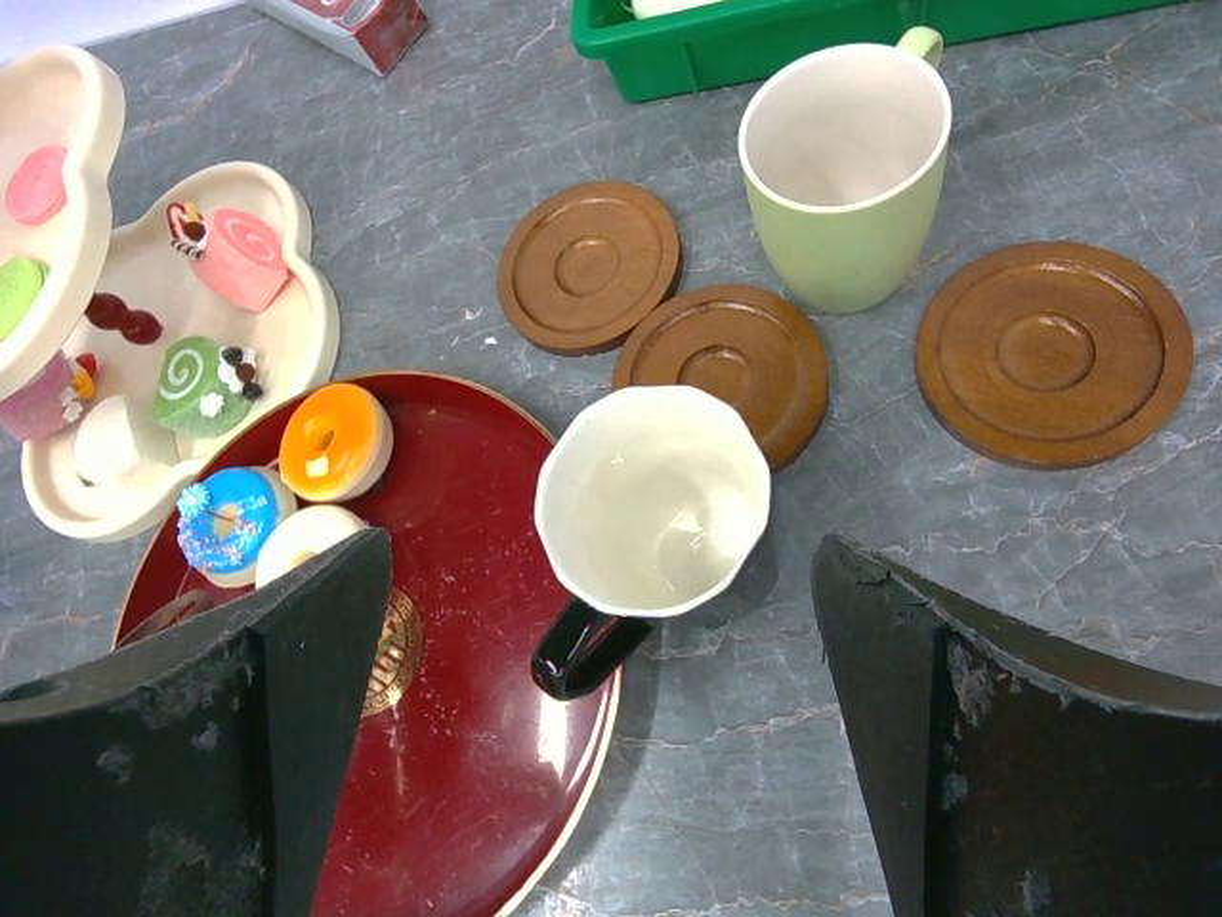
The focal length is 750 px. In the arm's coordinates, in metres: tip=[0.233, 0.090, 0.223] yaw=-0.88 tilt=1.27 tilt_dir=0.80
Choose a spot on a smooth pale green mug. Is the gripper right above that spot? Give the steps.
Smooth pale green mug: pixel (846, 132)
Spot straight below the gripper: (748, 660)
Offset right in the picture ~ 0.072 m
Offset up in the picture ~ 0.223 m
Picture right, in the arm's axes = (cos(yaw), sin(yaw)) = (cos(-0.88), sin(-0.88)) = (0.637, -0.771)
Picture up, in the arm's axes = (-sin(yaw), cos(yaw)) = (0.771, 0.637)
Move = offset right * picture right + offset up * picture up = 0.072 * (0.637, -0.771) + 0.223 * (0.771, 0.637) = (0.218, 0.087) m
Goal = tip + move = (0.233, 0.090) + (0.218, 0.087) = (0.451, 0.177) m
Length of the move = sqrt(0.218**2 + 0.087**2) = 0.235 m
Lined up (within 0.02 m)? 0.235 >= 0.02, so no
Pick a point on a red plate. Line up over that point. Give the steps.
Red plate: pixel (472, 774)
Spot straight below the gripper: (748, 660)
Offset right in the picture ~ -0.135 m
Offset up in the picture ~ -0.048 m
Picture right, in the arm's axes = (cos(yaw), sin(yaw)) = (cos(-0.88), sin(-0.88)) = (0.637, -0.771)
Picture up, in the arm's axes = (-sin(yaw), cos(yaw)) = (0.771, 0.637)
Move = offset right * picture right + offset up * picture up = -0.135 * (0.637, -0.771) + (-0.048) * (0.771, 0.637) = (-0.123, 0.074) m
Goal = tip + move = (0.233, 0.090) + (-0.123, 0.074) = (0.110, 0.164) m
Length of the move = sqrt((-0.123)**2 + 0.074**2) = 0.144 m
Lined up already (within 0.02 m)? 0.144 >= 0.02, so no
